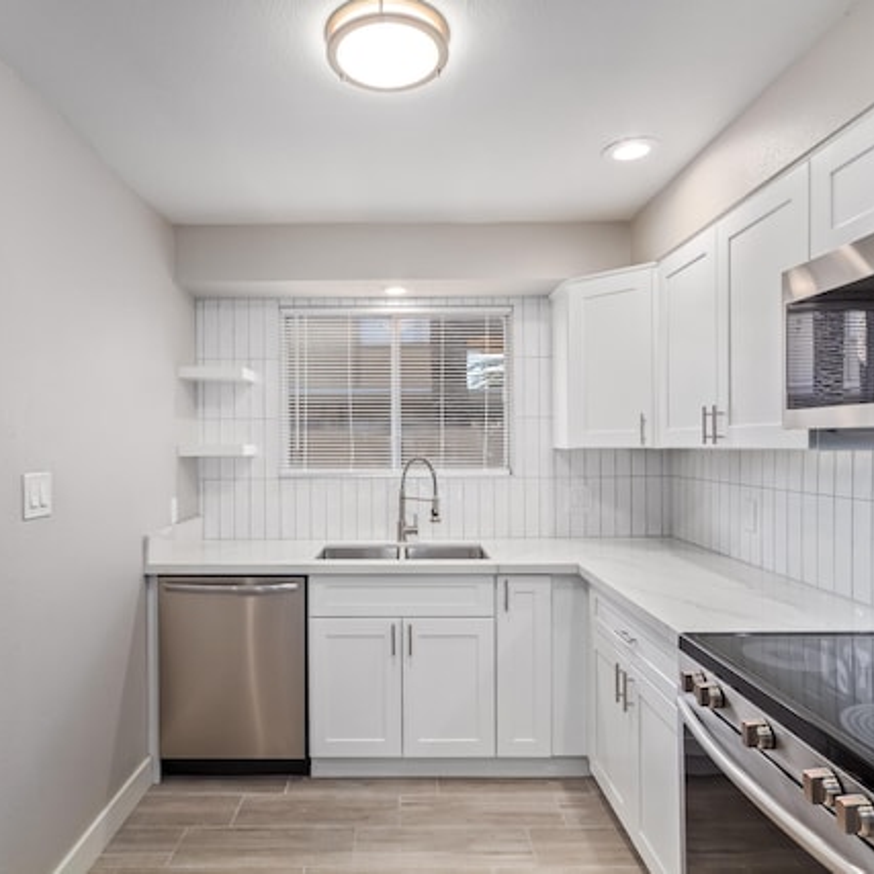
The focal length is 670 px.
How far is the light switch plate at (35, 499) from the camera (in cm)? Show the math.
Edges: (36, 472), (37, 519)
Real span ≈ 13.4 cm
Span in the image = √((37 - 36)² + (519 - 472)²) = 47 px
Distance = focal length · real span / span in the image = 670 · 13.4 / 47 = 191.0 cm
